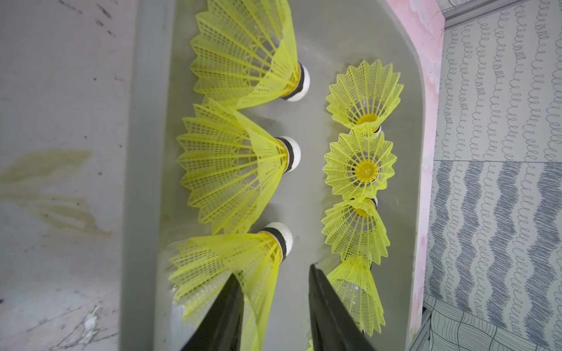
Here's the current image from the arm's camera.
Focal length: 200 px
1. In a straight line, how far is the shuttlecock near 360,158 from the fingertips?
Close to 17.1 cm.
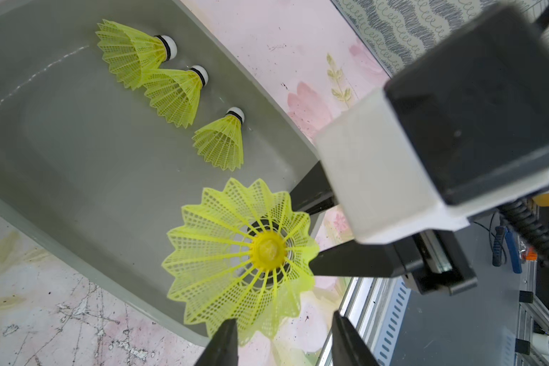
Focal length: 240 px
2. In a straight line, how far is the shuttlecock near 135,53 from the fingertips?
Close to 30.8 cm.
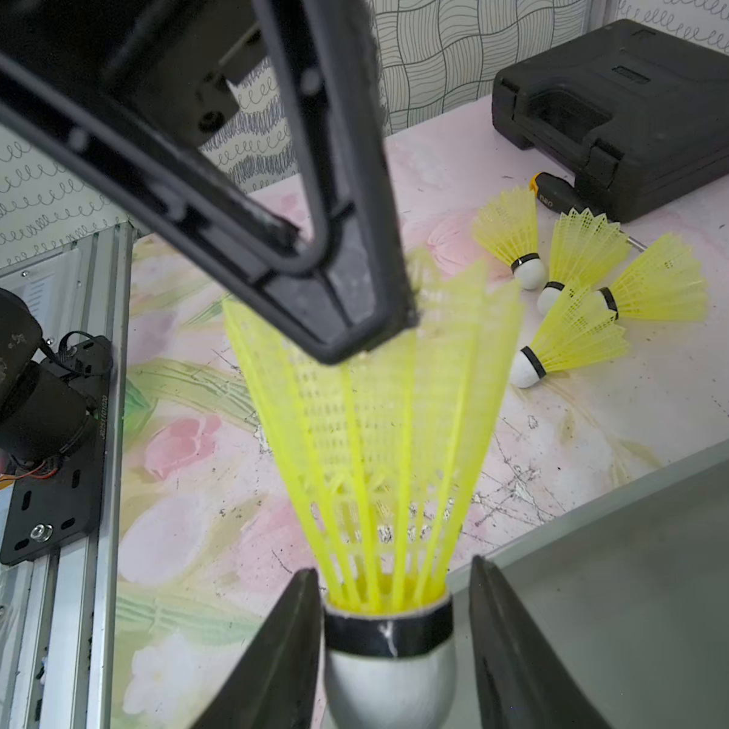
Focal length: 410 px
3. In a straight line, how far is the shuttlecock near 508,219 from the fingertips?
Close to 32.5 cm.
